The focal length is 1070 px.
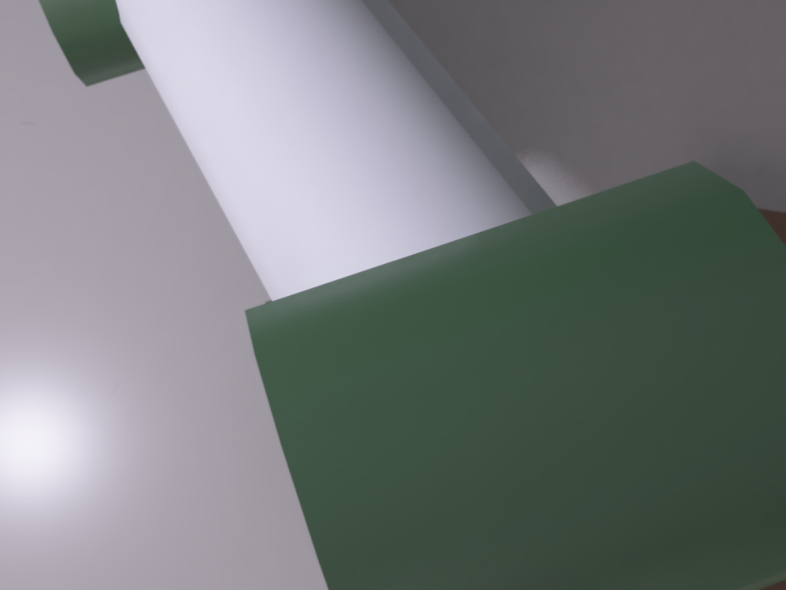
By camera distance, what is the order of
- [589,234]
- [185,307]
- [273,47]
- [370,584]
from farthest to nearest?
[185,307]
[273,47]
[589,234]
[370,584]

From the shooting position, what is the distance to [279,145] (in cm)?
22.8

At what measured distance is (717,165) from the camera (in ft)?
1.618

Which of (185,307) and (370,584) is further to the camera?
(185,307)

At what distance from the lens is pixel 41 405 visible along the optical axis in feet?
1.521

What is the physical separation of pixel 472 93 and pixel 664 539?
1.163 ft

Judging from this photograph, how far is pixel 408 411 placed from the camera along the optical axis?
6.66 inches

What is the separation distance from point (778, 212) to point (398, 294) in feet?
1.081

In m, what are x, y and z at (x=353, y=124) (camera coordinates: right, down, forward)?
(-0.008, -0.035, 0.222)

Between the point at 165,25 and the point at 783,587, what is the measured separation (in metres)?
0.325

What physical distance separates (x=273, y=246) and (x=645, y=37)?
0.336 metres

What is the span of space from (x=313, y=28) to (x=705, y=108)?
308 mm

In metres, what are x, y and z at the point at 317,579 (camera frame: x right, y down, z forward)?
(-0.032, 0.119, 0.447)

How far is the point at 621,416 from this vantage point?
0.556ft

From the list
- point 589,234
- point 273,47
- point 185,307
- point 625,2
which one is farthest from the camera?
point 625,2

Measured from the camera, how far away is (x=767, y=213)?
0.467m

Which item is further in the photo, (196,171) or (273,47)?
(196,171)

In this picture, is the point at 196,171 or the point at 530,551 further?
the point at 196,171

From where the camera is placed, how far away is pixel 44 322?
1.550 feet

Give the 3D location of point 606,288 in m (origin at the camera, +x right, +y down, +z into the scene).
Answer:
(0.035, -0.001, 0.178)

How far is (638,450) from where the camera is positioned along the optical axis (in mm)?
169

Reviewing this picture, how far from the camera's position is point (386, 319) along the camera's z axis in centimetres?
18.0
